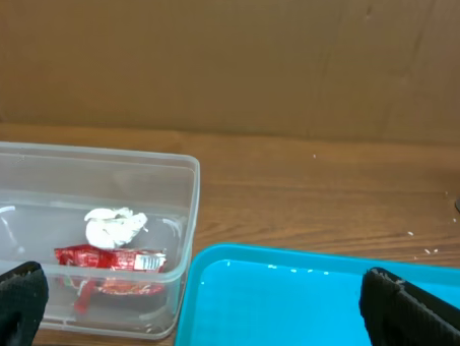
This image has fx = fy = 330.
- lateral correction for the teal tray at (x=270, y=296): 0.08m to the right
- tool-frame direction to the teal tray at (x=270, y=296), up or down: down
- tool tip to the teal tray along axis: 0.20m
